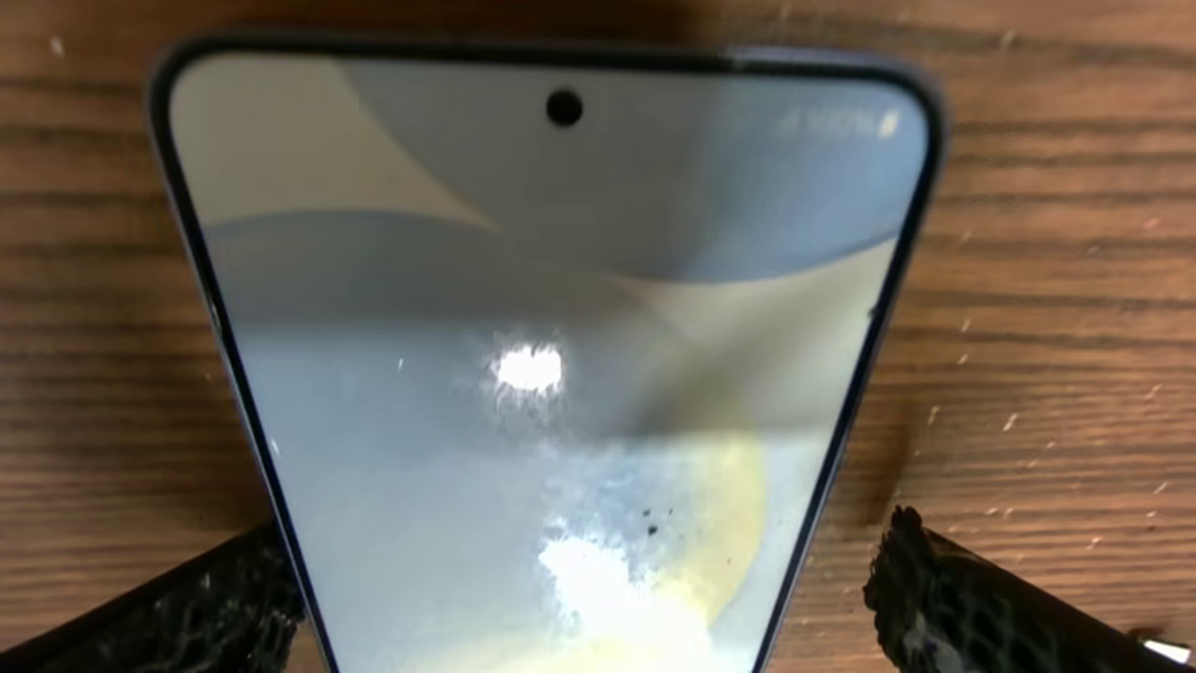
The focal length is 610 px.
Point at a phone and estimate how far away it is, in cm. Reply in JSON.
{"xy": [550, 251], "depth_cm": 6.7}
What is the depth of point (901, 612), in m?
0.092
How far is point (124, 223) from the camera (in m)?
0.068
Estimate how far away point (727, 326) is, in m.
0.073
